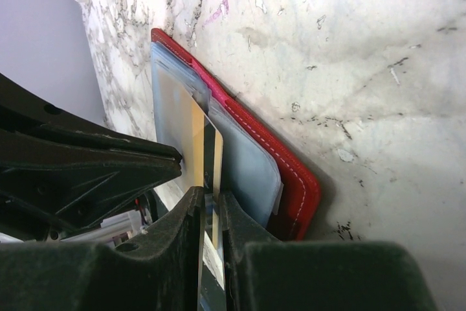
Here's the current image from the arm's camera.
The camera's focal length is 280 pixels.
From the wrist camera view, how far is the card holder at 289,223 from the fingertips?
The gap is 2.1 in.
